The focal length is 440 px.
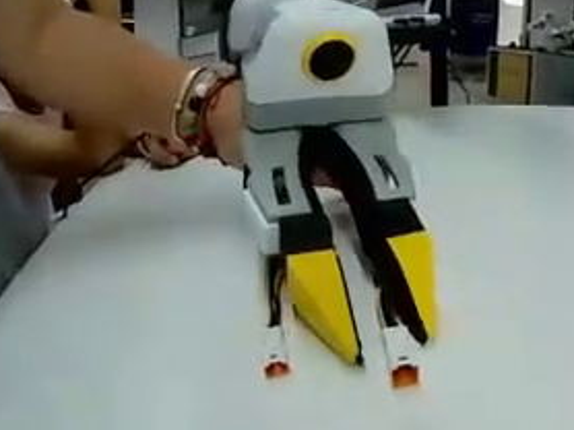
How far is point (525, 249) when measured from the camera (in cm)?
22.8

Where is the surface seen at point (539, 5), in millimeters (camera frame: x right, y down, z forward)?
(3259, -3220, 5020)

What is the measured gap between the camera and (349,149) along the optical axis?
22.7 centimetres

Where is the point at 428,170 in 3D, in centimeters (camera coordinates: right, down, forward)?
(12.5, -4.2, 37.9)

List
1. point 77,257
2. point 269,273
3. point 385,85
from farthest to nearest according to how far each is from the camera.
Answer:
point 77,257 → point 269,273 → point 385,85

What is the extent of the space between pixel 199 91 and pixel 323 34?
0.374ft

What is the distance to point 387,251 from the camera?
0.19 metres

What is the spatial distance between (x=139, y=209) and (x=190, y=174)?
9.5cm

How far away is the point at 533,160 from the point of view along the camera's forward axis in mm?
382

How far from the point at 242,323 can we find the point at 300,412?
6.8cm

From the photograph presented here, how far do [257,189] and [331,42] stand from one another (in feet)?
0.26

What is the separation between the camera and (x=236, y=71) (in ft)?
0.92

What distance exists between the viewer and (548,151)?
0.41m

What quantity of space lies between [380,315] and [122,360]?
5.12 inches

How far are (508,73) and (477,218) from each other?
4940 millimetres

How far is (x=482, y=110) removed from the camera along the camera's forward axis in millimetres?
644

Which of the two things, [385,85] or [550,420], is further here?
[385,85]

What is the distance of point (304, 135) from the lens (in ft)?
0.78

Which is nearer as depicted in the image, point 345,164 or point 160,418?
point 160,418

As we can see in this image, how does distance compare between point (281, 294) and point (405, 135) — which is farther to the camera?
point (405, 135)

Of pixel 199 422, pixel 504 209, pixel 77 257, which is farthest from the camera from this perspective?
pixel 77 257

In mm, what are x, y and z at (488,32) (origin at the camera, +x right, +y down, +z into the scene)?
(2382, -2497, 4928)

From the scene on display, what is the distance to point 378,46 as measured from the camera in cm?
20.8
